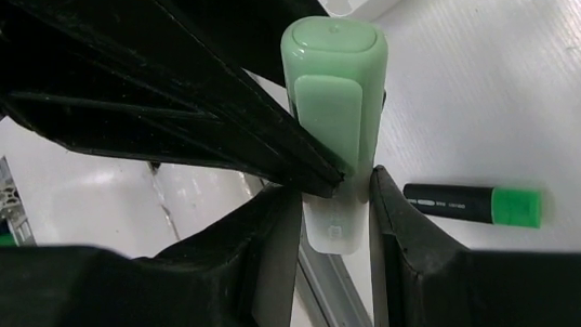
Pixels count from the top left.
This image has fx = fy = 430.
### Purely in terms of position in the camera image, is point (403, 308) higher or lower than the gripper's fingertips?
Lower

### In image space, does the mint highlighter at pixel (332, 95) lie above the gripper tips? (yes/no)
Yes

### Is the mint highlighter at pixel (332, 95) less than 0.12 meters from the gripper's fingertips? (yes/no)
Yes

